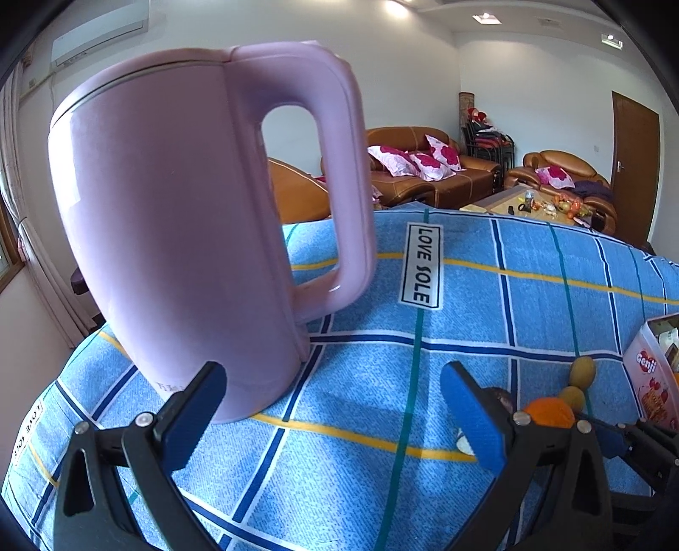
[request] Find the distance between the surface at (292,93) and the glossy pink plastic kettle at (191,237). Use a full sentence.
[reply] The straight-line distance between the surface at (292,93) and the glossy pink plastic kettle at (191,237) is 8.1 centimeters.
[request] Roughly how much farther back than the surface at (226,181) is the surface at (298,196)? Use a full sentence.
[reply] The surface at (298,196) is more remote from the camera than the surface at (226,181) by 75.9 centimeters.
[request] Camera-to-surface at (335,158) range? Use a full sentence.
[reply] The distance from the camera to the surface at (335,158) is 11.5 centimeters.
[request] Depth estimate for the glossy pink plastic kettle at (191,237), please. Use a full sentence.
[reply] Along the camera's viewing axis, the glossy pink plastic kettle at (191,237) is 9.8 centimeters out.
[request] The surface at (250,148) nearer to the lens than the surface at (423,182)?
[reply] yes
[request] Is the surface at (390,168) farther from the camera than the surface at (292,93)?
[reply] yes
[request] Distance, the surface at (226,181) to the surface at (298,196)? Use a full sentence.
[reply] In the real scene, the surface at (226,181) and the surface at (298,196) are separated by 81.1 centimeters, point to point.
